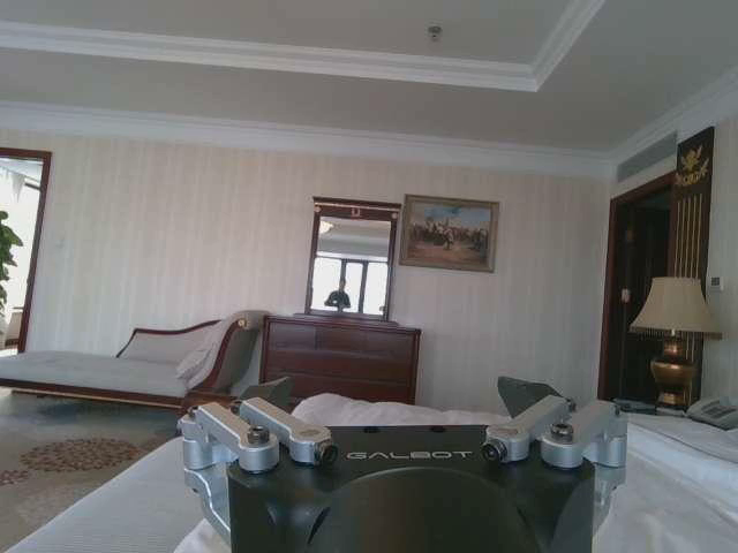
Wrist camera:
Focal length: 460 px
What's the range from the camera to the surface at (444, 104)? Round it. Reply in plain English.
Close to 3.2 m.
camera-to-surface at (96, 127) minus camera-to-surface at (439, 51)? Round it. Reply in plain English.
1.1 m farther.
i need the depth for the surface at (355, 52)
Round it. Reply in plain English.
The camera is 2.8 m from the surface at (355, 52).
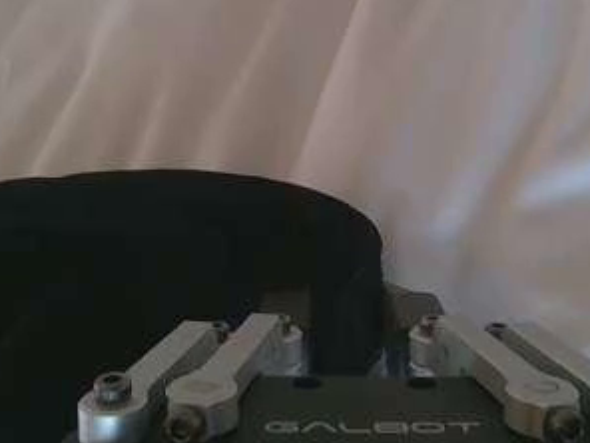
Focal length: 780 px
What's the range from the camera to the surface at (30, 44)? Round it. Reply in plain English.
Close to 0.4 m.
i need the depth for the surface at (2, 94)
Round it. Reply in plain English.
The camera is 0.4 m from the surface at (2, 94).
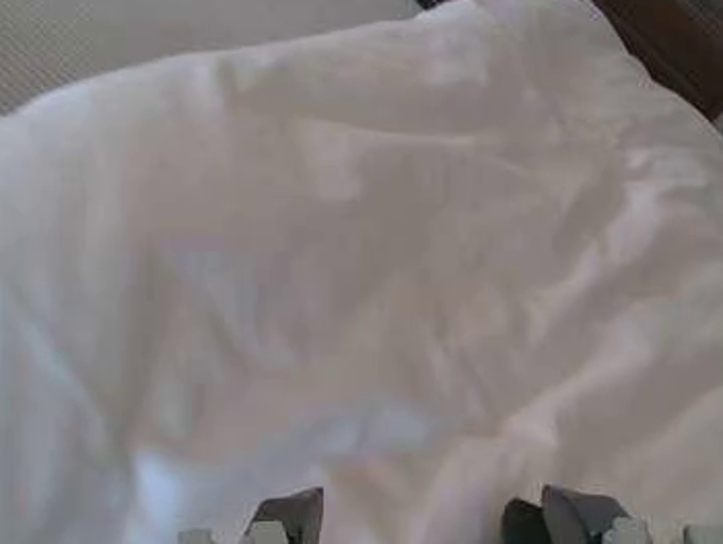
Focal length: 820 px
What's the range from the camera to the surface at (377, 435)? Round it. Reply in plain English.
Close to 0.4 m.
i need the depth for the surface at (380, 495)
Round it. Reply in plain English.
The camera is 0.3 m from the surface at (380, 495).
